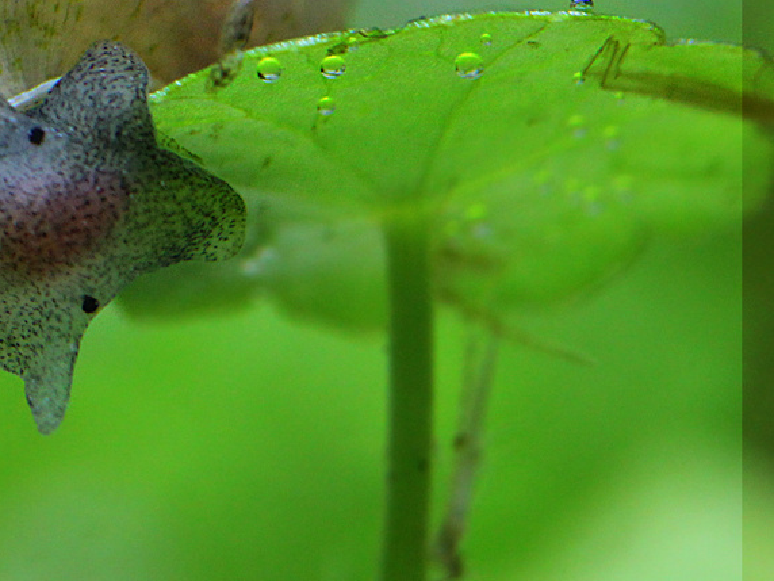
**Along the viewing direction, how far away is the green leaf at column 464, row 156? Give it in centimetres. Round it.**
2

